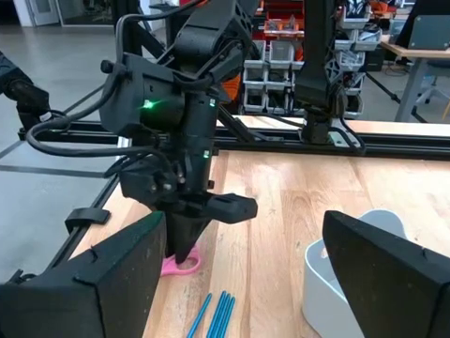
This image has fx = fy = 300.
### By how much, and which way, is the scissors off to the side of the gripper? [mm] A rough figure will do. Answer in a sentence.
The left/right gap between the gripper fingers and the scissors measures 66 mm left.

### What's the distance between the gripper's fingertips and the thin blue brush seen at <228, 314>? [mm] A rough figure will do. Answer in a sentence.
The thin blue brush seen at <228, 314> is located 249 mm from the end effector's fingertips.

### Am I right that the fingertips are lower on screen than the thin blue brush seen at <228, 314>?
No.

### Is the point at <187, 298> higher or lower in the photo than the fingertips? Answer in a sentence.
In the photo, the point at <187, 298> appears lower than the fingertips.

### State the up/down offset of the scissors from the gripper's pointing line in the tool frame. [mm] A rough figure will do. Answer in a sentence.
In the tool frame, the up-or-down offset from the tool line to the scissors is 186 mm down.

